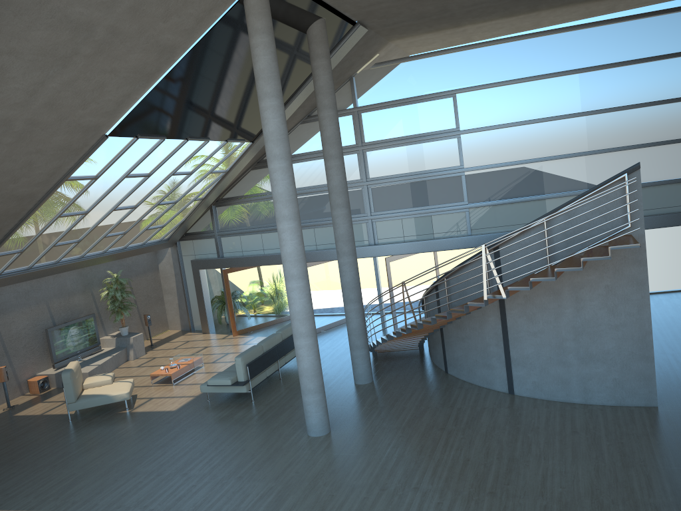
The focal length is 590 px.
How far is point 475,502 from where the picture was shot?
273 inches

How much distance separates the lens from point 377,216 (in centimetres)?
1503

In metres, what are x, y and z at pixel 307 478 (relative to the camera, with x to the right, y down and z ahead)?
(-0.45, 3.05, 8.08)

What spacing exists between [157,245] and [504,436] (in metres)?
12.0

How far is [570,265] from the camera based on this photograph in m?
8.01

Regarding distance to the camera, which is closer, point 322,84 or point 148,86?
point 148,86

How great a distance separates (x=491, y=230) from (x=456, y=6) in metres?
5.19

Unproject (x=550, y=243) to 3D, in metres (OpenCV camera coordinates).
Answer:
(3.24, -0.19, 9.10)

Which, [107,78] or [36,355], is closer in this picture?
[107,78]

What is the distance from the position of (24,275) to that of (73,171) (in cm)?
406

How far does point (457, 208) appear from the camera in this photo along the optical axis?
47.2 feet

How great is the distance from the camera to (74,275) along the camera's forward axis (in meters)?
15.7

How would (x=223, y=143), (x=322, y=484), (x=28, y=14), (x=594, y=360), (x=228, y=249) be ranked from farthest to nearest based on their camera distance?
(x=228, y=249), (x=223, y=143), (x=594, y=360), (x=322, y=484), (x=28, y=14)

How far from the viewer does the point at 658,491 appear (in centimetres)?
667

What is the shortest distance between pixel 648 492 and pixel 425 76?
1035 cm

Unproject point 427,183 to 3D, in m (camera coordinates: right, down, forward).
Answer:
(2.16, -1.76, 14.56)

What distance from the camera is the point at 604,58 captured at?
13.3 meters

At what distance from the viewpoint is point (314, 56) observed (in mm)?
10834

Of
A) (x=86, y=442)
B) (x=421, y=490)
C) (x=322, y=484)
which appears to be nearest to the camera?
(x=421, y=490)

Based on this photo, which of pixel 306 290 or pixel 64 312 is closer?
pixel 306 290

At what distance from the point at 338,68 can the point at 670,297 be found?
32.8ft

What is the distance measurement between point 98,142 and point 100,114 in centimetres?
81

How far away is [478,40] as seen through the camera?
1531cm
